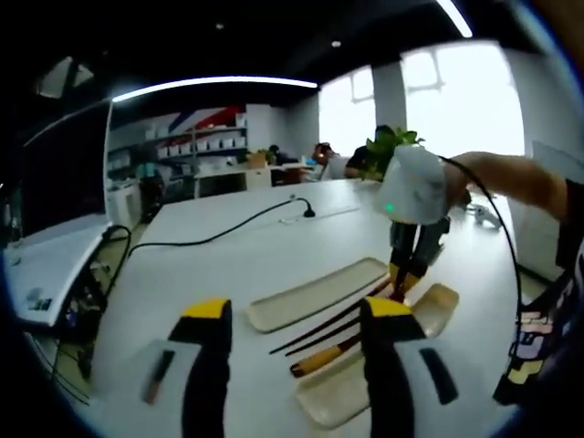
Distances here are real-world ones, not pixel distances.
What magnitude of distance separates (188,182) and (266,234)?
3605 millimetres

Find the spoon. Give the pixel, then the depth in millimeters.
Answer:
(326,357), 151 millimeters

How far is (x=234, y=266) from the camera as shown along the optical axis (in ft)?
1.07

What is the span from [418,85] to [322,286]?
2.85 m

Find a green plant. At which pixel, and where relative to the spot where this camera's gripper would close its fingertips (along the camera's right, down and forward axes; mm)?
(387, 147), offset (482, -417, 775)

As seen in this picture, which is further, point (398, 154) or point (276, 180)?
point (276, 180)

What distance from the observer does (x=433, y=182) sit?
131 mm

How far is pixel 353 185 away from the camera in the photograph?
43.99 inches

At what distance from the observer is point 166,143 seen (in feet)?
11.57

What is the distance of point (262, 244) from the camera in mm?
415

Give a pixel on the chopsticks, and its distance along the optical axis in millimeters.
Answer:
(338,317), 210 millimeters

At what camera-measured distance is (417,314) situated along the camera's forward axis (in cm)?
18.9

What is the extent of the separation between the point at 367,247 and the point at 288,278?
186mm

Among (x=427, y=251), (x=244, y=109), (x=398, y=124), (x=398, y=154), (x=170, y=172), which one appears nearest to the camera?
(x=398, y=154)

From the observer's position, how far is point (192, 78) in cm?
228.7

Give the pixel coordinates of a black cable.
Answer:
[219,234]

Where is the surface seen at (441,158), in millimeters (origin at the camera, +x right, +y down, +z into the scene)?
(140, -56, 142)

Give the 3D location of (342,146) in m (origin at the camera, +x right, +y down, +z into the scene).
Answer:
(0.844, -1.310, 3.382)

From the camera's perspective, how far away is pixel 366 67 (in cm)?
230.8

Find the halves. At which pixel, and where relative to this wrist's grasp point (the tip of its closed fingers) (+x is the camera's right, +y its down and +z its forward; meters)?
(315, 295), offset (0.027, 0.062, 0.130)

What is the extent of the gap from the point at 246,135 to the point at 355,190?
13.516ft

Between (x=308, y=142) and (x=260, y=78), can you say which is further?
(x=308, y=142)
